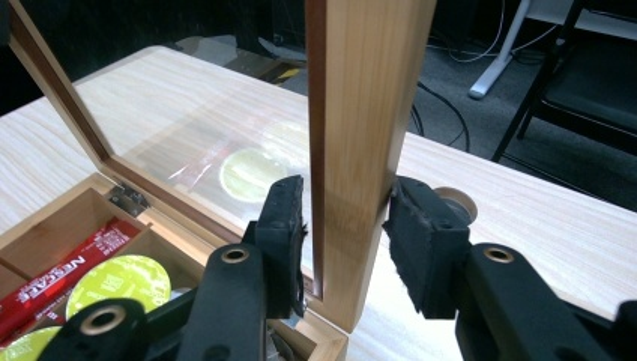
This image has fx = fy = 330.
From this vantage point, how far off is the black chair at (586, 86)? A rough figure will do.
Approximately 33 inches
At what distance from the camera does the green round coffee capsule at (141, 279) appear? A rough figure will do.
Approximately 8 inches
